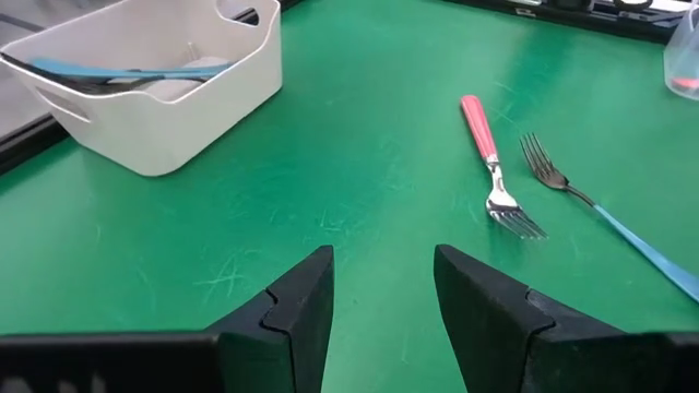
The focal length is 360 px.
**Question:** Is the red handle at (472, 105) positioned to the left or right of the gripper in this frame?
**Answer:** right

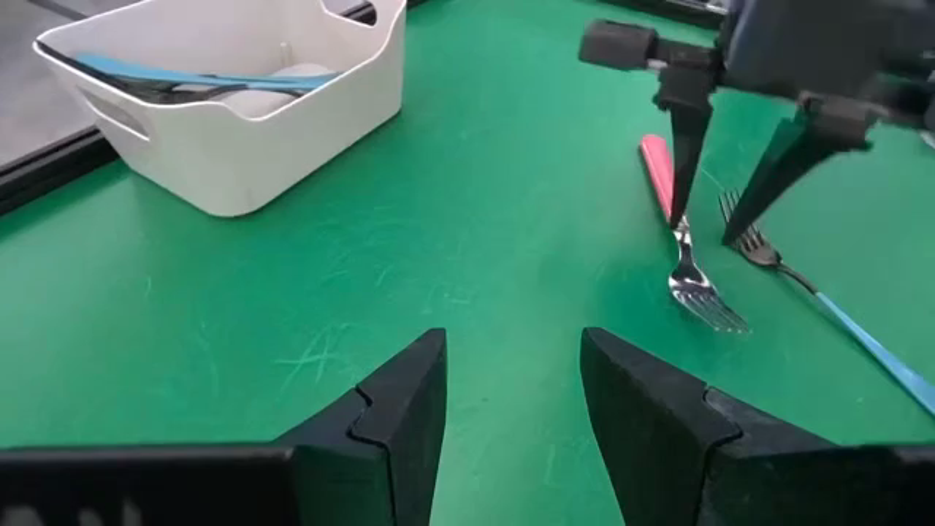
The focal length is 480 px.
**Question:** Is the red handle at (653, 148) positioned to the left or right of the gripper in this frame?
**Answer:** right

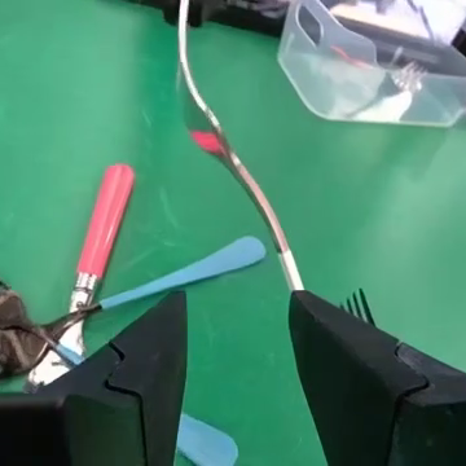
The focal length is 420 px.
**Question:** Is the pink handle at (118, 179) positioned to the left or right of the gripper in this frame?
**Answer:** left

